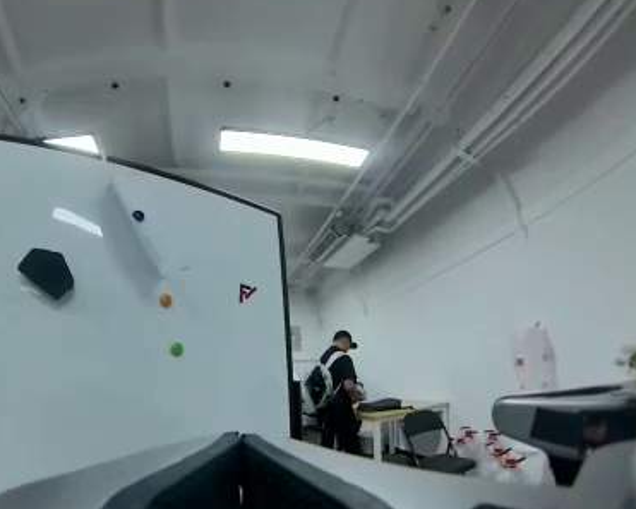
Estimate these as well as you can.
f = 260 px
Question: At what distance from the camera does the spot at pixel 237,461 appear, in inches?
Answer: I'd estimate 3.1 inches.

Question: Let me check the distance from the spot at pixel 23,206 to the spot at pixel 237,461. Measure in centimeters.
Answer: Around 70.6 centimeters, point to point.

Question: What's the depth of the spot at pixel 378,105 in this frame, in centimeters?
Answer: Its depth is about 291.5 centimeters.

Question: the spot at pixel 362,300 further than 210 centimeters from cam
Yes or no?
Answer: Yes.

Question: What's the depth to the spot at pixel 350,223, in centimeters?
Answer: Its depth is about 403.2 centimeters.

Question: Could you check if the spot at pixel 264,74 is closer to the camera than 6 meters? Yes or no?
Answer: Yes.

